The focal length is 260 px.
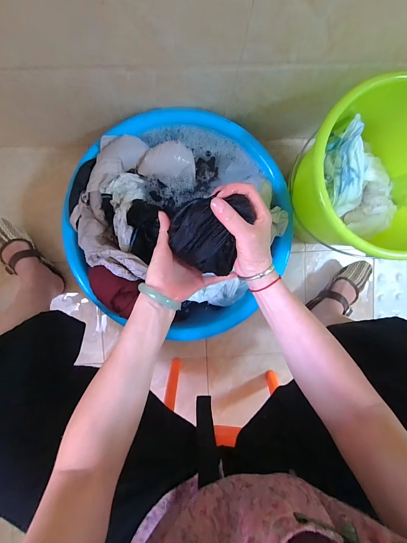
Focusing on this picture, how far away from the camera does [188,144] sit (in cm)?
57.0

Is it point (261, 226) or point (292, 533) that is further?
point (261, 226)

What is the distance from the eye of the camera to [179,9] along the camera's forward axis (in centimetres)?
33.8

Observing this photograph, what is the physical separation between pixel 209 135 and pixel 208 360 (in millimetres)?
596

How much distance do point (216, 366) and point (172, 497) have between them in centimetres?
41.6

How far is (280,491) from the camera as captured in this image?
24.1 centimetres

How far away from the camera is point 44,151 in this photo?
67.5 cm

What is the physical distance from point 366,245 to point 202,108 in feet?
1.424

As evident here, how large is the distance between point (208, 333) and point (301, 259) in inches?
14.18

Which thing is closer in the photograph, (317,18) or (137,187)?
(317,18)

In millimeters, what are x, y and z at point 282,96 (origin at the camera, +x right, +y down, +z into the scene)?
(162, -357, 528)

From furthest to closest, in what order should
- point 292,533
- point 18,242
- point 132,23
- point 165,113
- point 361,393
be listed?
point 18,242, point 165,113, point 132,23, point 361,393, point 292,533

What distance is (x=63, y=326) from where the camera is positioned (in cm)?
55.6

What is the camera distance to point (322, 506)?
228mm

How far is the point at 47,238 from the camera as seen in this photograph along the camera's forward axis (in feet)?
2.454

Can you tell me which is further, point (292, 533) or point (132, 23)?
point (132, 23)

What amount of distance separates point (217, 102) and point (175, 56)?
0.143 meters

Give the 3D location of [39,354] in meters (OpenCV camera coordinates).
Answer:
(-0.315, 0.159, 0.499)

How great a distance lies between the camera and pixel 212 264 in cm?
36.7

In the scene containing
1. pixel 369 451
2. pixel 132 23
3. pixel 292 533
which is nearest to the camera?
pixel 292 533

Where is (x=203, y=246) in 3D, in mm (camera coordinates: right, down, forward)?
(0, -34, 346)

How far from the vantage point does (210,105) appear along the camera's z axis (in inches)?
21.40

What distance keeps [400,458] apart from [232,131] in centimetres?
60.4
